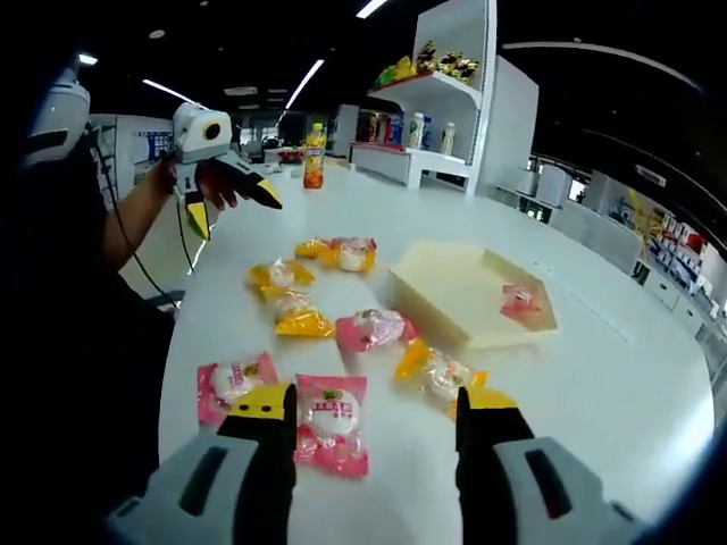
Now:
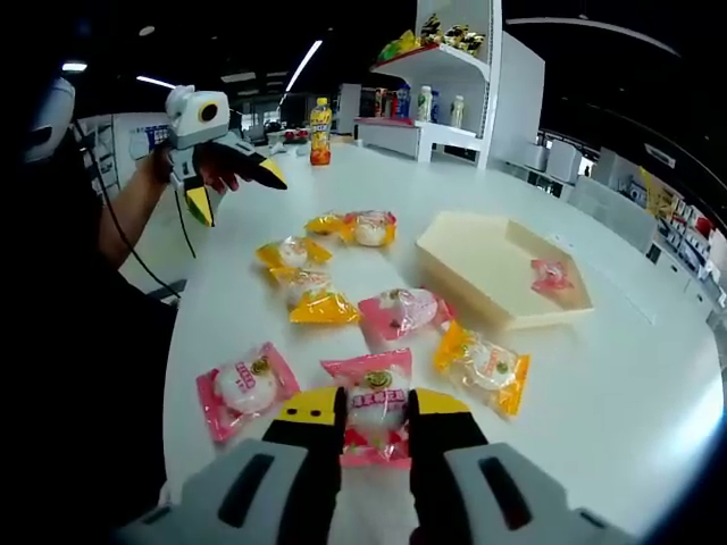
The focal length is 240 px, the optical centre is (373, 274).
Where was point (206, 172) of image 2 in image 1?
[207, 187]
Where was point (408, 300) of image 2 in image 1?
[378, 319]
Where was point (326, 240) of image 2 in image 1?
[312, 263]
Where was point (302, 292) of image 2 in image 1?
[287, 308]
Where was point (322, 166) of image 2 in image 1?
[314, 189]
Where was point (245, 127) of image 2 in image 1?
[244, 142]
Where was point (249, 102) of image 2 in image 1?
[249, 117]
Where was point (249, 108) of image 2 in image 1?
[248, 122]
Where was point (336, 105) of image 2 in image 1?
[334, 125]
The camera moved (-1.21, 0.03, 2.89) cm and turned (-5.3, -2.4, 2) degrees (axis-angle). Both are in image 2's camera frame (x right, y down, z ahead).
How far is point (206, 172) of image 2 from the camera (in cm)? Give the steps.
In image 1: (207, 187)
Lens distortion: too large to triangulate
Depth by eye: about 25.0 cm
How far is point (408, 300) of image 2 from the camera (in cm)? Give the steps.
In image 1: (378, 319)
Lens distortion: small
Without the rotation = (378, 319) rotated by (5.3, 2.4, -2) degrees = (389, 296)
Parallax in x = 389 - 408 = -19 px
Pixels from centre = 389 - 373 = 16 px
Depth = (focal length * move right - pixels from centre * move ahead) / parallax = (240 * (-1.21) - 16 * 2.89) / (-19) = (-290.4 - 46.24) / (-19) = -336.64 / (-19) = 17.7 cm
